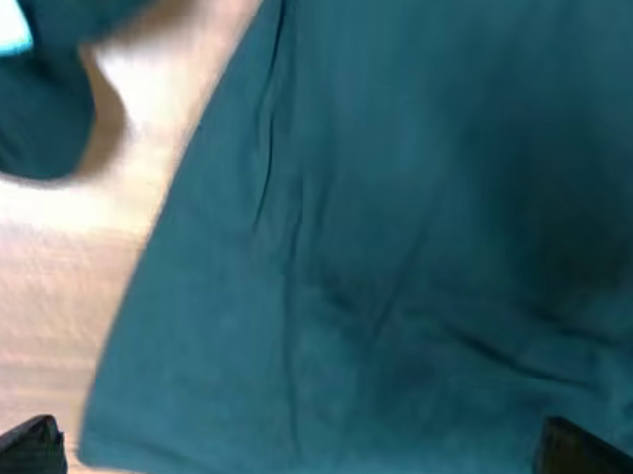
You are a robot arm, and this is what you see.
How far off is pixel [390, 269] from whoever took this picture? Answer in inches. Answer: 10.8 inches
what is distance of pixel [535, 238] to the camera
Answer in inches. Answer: 11.0 inches
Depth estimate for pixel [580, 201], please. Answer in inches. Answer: 10.8 inches
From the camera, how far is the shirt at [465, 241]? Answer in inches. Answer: 10.8 inches
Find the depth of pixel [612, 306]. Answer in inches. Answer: 11.8 inches
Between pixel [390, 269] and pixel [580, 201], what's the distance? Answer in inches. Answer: 4.1 inches
